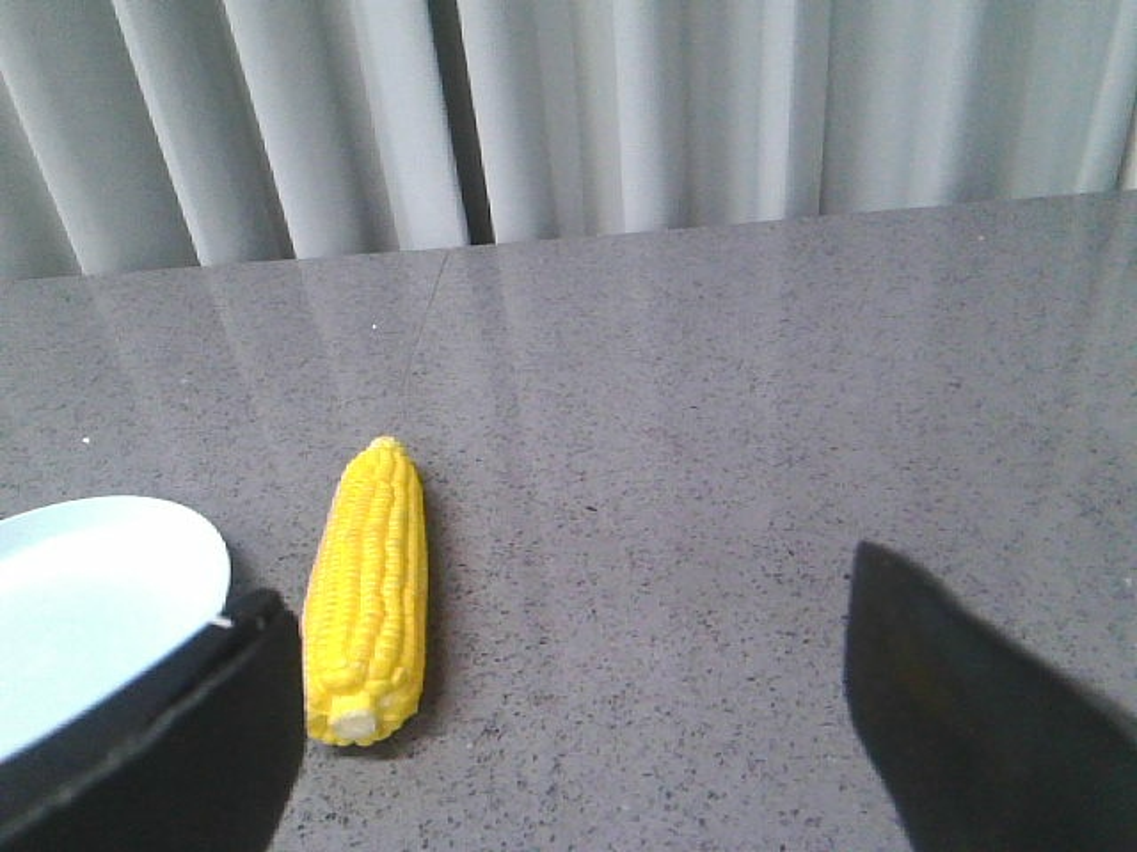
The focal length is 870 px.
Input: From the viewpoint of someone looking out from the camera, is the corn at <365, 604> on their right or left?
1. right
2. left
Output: 2.
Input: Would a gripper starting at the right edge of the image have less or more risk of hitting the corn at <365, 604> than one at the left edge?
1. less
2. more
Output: 1.
